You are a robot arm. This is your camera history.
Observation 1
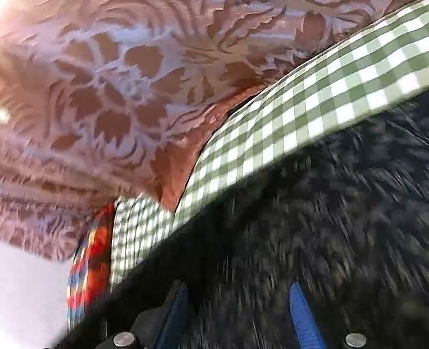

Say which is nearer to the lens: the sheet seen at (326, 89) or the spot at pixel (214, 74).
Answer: The sheet seen at (326, 89)
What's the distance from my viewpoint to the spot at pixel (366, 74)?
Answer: About 199 mm
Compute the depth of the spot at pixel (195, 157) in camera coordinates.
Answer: About 396 mm
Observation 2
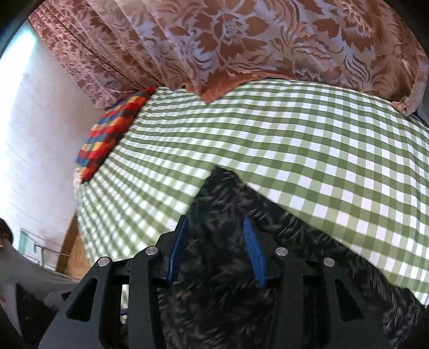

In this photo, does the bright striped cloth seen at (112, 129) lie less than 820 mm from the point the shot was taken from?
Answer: Yes
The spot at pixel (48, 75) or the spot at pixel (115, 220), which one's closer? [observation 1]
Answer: The spot at pixel (48, 75)
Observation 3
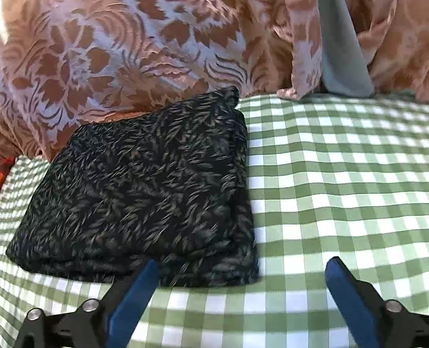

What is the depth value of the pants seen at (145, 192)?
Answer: About 189 mm
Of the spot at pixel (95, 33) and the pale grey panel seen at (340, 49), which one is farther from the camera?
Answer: The spot at pixel (95, 33)
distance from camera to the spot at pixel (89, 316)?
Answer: About 60 mm
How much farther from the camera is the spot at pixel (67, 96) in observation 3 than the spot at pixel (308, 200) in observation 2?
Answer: 198 mm
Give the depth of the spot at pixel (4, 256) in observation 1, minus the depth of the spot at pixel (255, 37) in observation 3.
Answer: 1084 mm
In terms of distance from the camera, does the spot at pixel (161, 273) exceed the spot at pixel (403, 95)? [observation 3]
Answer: No
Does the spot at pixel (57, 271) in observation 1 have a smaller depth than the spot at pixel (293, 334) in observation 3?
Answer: No
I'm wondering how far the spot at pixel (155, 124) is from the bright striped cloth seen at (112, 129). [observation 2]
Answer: About 188 mm
